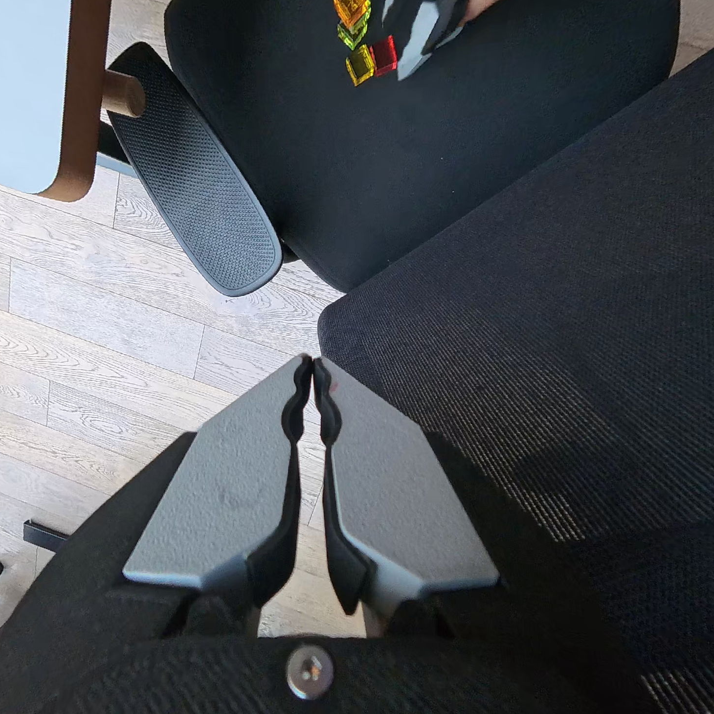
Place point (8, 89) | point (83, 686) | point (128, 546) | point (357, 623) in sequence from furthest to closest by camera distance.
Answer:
1. point (357, 623)
2. point (8, 89)
3. point (128, 546)
4. point (83, 686)

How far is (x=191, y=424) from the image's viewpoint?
1.119m

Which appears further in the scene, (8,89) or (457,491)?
(8,89)

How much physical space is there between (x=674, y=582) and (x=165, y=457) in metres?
0.138

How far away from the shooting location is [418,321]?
0.932ft

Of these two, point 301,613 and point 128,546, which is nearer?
point 128,546

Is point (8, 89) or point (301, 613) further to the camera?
point (301, 613)

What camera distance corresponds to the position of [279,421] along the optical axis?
9.6 cm

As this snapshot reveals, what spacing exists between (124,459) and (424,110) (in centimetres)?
121.6

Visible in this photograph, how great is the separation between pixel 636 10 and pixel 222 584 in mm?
664

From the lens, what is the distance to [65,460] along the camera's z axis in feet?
3.848

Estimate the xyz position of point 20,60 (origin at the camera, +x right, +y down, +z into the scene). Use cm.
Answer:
(-20.6, -17.8, 23.6)

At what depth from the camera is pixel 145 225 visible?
1016 millimetres

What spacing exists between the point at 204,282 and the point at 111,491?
0.776 metres

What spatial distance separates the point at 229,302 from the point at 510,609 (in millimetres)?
1067

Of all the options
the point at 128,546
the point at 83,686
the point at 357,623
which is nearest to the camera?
the point at 83,686

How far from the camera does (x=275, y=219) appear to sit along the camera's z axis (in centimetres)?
54.3

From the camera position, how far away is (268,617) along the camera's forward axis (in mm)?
1238

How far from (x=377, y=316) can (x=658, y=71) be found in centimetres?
46.1

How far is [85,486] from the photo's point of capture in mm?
1187

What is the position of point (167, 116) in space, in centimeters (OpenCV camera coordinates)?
(-18.4, -22.5, 38.1)

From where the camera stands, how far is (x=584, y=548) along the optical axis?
0.425 feet

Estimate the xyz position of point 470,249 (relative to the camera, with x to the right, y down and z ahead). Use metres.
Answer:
(0.081, -0.078, 0.319)
